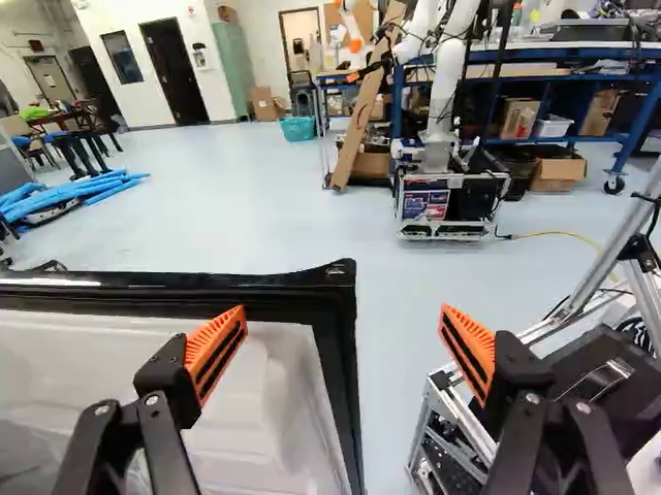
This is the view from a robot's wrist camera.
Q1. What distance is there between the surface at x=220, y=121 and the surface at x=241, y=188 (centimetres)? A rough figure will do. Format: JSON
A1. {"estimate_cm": 475}

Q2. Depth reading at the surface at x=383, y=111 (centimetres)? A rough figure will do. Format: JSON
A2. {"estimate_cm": 247}

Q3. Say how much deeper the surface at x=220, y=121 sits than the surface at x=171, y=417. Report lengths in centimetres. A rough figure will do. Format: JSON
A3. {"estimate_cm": 590}

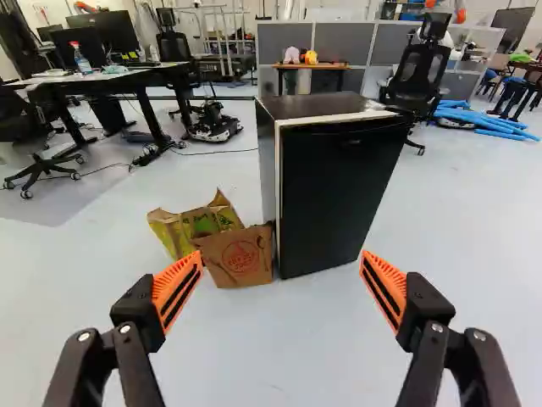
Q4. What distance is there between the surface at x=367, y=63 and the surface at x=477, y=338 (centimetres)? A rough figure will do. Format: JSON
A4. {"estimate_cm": 374}

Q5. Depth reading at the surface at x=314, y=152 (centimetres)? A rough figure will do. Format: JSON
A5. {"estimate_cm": 62}

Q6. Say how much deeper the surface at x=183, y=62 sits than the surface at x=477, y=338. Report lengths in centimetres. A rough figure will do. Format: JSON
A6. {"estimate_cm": 199}

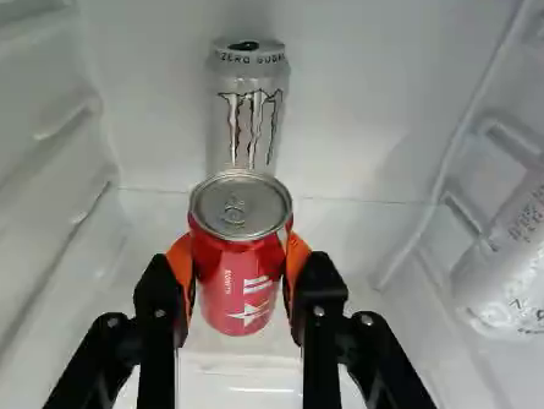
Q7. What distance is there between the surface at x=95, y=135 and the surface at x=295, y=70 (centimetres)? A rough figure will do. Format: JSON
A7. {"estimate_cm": 20}

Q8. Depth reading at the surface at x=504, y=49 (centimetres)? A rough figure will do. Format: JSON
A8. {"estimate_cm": 27}

